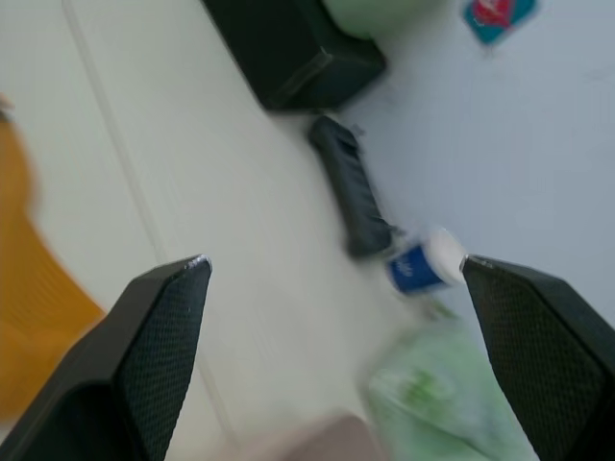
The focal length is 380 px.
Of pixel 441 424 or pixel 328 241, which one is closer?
pixel 441 424

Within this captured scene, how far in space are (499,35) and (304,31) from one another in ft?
0.940

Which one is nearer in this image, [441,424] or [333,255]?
[441,424]

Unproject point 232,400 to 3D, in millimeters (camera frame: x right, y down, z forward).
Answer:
(-58, 132, 287)

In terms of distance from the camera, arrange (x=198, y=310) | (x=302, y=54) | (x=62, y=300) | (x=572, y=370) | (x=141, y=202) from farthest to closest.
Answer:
(x=302, y=54)
(x=141, y=202)
(x=62, y=300)
(x=198, y=310)
(x=572, y=370)

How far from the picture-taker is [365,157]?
2.167ft

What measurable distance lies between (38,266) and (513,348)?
0.834ft

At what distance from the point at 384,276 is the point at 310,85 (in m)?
0.280

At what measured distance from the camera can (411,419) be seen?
35.3 cm

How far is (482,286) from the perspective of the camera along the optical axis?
0.093 meters

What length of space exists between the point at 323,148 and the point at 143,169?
286 mm

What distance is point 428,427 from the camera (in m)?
0.351

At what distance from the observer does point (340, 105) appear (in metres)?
0.640

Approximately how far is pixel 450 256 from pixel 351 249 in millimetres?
139

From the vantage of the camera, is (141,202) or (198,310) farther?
(141,202)

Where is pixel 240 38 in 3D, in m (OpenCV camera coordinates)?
(-0.089, -0.252, 0.499)

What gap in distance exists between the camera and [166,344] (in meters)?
0.073

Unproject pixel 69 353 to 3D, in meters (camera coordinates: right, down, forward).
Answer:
(-0.039, 0.020, 0.060)

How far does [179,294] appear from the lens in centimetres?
8.1

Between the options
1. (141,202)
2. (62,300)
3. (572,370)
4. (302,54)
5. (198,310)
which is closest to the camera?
(572,370)

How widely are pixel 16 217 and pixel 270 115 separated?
0.344 metres

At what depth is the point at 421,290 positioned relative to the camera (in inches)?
20.72

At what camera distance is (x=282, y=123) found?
527 mm
